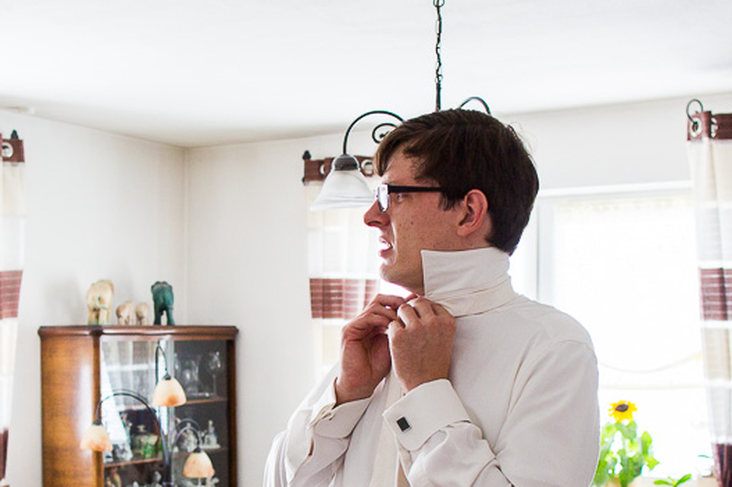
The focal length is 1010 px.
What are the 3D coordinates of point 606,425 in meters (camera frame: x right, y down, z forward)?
(1.09, 0.84, 4.68)

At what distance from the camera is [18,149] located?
4.46m

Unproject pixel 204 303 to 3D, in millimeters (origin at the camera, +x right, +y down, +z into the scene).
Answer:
(-921, 343, 5723)

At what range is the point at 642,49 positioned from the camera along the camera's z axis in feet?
12.5

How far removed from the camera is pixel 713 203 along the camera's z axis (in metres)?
4.33

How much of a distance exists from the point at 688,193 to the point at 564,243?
1.92ft

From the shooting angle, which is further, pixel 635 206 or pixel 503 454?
pixel 635 206

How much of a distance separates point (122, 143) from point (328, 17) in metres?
2.38

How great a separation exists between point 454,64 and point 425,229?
2641 millimetres

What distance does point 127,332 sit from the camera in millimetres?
4713

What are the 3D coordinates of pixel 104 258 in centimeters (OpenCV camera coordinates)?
(-136, 8, 521)

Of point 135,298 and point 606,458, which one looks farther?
point 135,298

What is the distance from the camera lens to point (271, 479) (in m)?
1.53

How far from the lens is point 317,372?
5166 mm

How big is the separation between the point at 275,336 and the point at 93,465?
1323 mm

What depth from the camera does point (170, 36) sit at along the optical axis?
3.51 metres

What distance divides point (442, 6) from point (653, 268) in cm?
207

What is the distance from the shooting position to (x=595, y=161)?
4.79 meters

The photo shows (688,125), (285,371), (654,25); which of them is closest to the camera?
(654,25)

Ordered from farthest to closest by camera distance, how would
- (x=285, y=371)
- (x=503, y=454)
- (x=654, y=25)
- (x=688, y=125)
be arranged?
1. (x=285, y=371)
2. (x=688, y=125)
3. (x=654, y=25)
4. (x=503, y=454)

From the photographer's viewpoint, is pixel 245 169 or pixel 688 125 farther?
pixel 245 169

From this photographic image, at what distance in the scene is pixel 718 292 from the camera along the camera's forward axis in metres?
4.29

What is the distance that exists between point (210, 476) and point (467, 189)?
4.13 m
